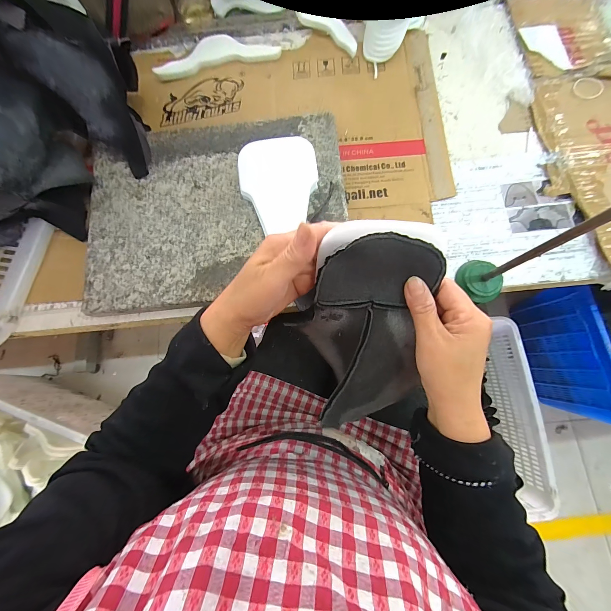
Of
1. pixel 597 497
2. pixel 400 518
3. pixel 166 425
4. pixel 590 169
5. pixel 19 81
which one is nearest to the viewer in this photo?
pixel 400 518

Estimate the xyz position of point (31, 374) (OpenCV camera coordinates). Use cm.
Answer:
(-118.4, 29.8, 115.4)

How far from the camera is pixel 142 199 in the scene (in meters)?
0.421

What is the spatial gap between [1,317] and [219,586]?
482mm

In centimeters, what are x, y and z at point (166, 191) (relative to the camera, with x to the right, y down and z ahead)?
(-22.0, -18.1, 42.2)

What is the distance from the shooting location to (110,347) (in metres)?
1.170

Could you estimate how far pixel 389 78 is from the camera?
0.471 meters

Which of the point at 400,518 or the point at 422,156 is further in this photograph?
the point at 422,156

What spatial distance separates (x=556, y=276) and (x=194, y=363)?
1.642 ft

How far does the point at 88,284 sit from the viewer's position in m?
0.394

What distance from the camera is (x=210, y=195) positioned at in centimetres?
41.5

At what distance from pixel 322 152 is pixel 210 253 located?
0.774 feet

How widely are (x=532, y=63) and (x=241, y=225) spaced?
578 millimetres

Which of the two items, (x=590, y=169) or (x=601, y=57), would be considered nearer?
(x=590, y=169)

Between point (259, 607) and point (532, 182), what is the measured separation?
0.594 meters

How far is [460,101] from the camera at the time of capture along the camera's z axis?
46.0 cm

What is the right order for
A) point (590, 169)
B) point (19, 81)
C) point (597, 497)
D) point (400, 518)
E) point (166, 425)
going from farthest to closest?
1. point (597, 497)
2. point (590, 169)
3. point (19, 81)
4. point (166, 425)
5. point (400, 518)

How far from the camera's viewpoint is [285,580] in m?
0.156

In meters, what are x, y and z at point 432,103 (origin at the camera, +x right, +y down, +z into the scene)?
(0.218, -0.346, 0.458)

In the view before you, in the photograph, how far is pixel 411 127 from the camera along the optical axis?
45.1cm

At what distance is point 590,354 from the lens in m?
0.790

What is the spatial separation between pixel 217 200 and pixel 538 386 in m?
1.243

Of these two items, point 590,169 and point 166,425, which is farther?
point 590,169
